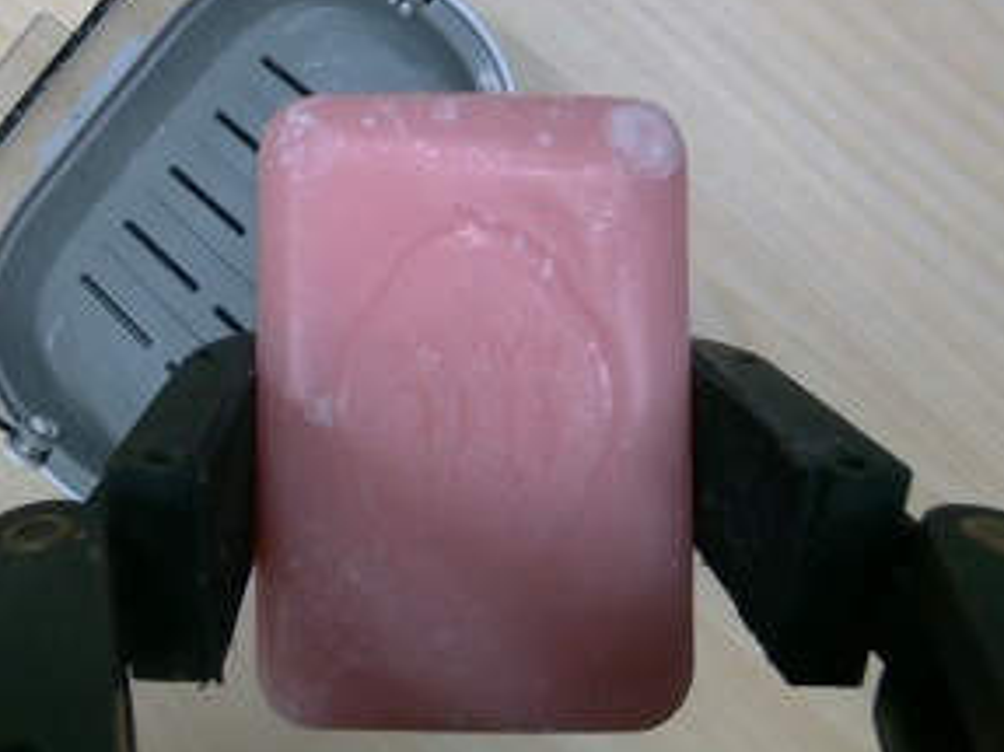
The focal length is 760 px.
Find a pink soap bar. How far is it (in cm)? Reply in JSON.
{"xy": [477, 334], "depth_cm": 8.3}
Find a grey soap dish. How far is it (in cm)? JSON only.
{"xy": [85, 260], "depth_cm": 17.7}
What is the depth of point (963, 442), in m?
0.21
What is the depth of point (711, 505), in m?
0.09
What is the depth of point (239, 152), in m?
0.17
